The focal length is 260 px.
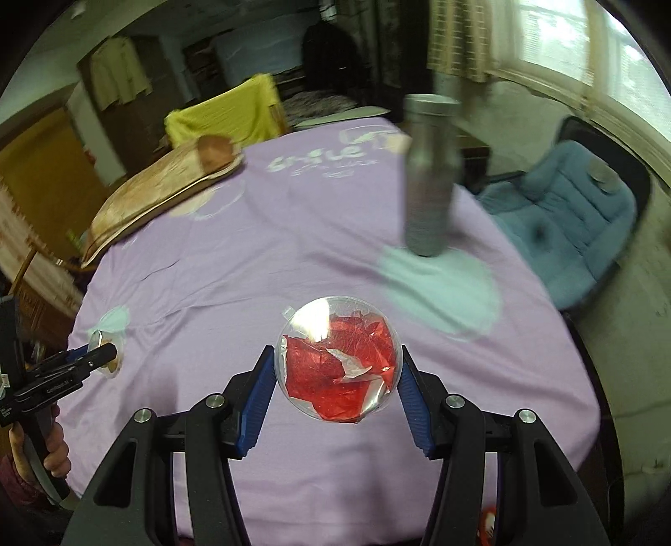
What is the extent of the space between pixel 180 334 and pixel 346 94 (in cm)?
286.8

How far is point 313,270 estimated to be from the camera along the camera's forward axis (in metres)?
0.36

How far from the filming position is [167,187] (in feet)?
1.83

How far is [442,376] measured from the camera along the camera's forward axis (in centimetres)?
24.2

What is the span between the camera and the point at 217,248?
0.43 m

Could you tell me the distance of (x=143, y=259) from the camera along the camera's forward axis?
1.552ft

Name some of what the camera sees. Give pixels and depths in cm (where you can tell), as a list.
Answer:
- blue cushioned chair (575, 211)
- grey metal bottle (429, 177): 25.5 cm

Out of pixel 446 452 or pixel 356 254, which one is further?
pixel 356 254

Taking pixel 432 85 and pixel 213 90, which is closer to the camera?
pixel 432 85

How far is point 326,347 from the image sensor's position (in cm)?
10.5

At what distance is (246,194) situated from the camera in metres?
0.53

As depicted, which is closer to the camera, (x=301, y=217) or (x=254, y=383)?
(x=254, y=383)

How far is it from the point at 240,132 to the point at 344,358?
1387mm

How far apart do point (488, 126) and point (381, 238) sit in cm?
125.2

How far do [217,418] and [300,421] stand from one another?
7.79 inches

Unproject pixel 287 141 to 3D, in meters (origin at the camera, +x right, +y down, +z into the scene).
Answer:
(-0.150, -0.438, 0.681)

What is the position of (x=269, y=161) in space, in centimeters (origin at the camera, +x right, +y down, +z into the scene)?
(-18.1, -33.9, 62.0)

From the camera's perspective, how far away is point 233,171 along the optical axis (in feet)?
2.03
